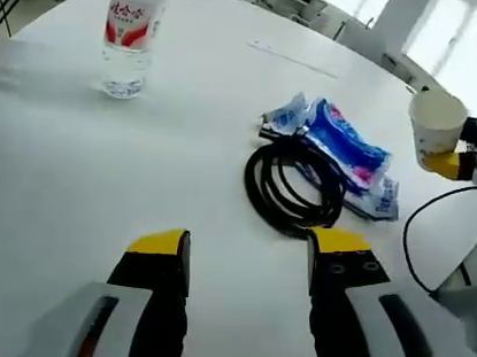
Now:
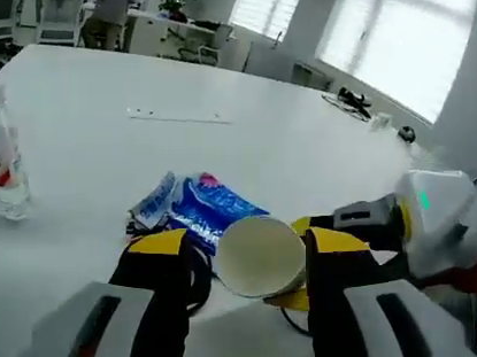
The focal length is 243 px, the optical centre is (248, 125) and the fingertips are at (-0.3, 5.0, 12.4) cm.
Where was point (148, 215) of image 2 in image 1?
[280, 126]
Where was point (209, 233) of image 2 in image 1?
[337, 158]
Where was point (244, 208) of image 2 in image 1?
[367, 143]
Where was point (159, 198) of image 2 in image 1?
[292, 112]
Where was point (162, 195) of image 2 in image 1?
[295, 111]
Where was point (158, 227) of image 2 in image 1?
[295, 138]
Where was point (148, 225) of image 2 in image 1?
[283, 133]
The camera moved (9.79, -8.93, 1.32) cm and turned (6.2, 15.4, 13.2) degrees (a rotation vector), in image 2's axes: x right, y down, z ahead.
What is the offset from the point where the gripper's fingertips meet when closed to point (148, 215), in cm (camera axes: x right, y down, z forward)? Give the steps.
Match in image 1: (280, 126)
Lens distortion: too large to triangulate
Depth ≈ 29.8 cm
Right of the camera ≈ -13.7 cm
Down from the camera ≈ 12.4 cm
From the fingertips = (right, down, depth) - fingertips = (-13.7, 12.4, 29.8) - (-0.3, 5.0, 12.4) = (-13.4, 7.4, 17.4) cm
Would the fingertips close on that exact spot? no
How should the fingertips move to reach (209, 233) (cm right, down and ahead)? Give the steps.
Match in image 1: (337, 158)
Lens distortion: too large to triangulate
Depth ≈ 30.7 cm
Right of the camera ≈ -5.3 cm
Down from the camera ≈ 14.9 cm
From the fingertips = (right, down, depth) - fingertips = (-5.3, 14.9, 30.7) - (-0.3, 5.0, 12.4) = (-5.0, 9.9, 18.3) cm
Would the fingertips close on that exact spot? no
